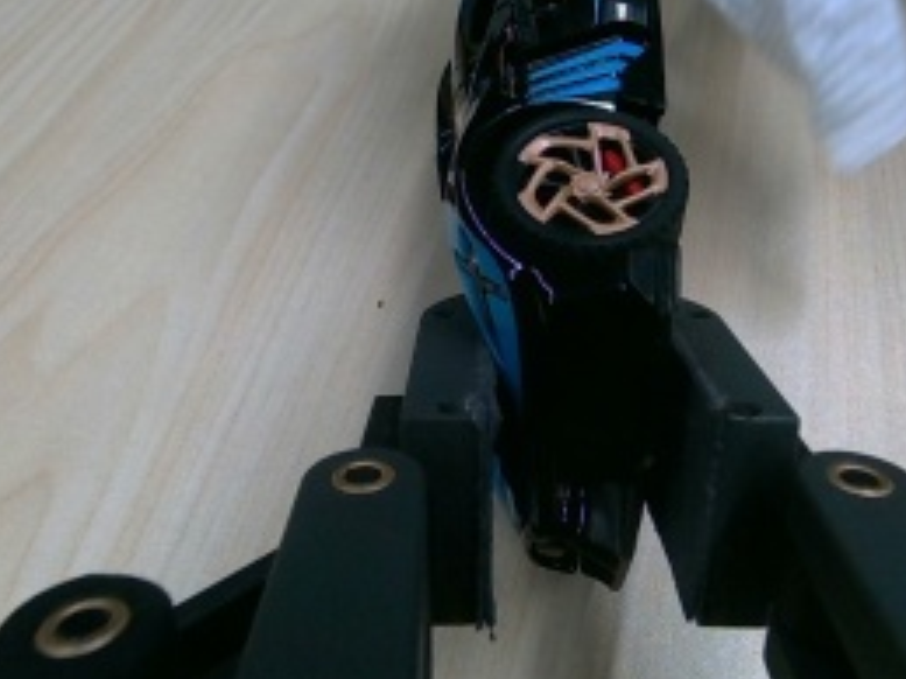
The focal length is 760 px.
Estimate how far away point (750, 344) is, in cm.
14.7
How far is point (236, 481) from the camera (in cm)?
13.2
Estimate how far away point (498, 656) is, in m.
0.12
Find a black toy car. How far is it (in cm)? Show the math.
Pixel: (554, 159)
Endpoints: (456, 260), (676, 260)
Size in pixels = 676 - 456 = 220 px
Physical size: about 2.2 cm
Distance from the camera = focal length * physical size / size in pixels = 760 * 2.2 / 220 = 7.6 cm
